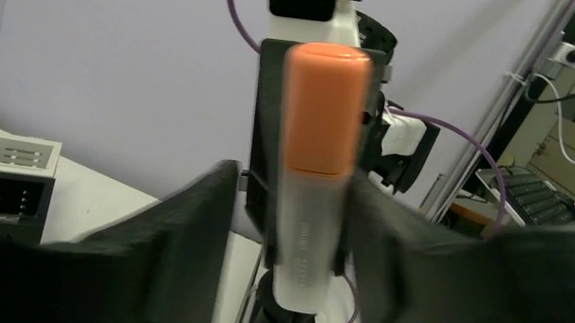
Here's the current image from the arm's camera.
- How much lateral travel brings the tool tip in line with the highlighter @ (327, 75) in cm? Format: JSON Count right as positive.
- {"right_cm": 1.3}
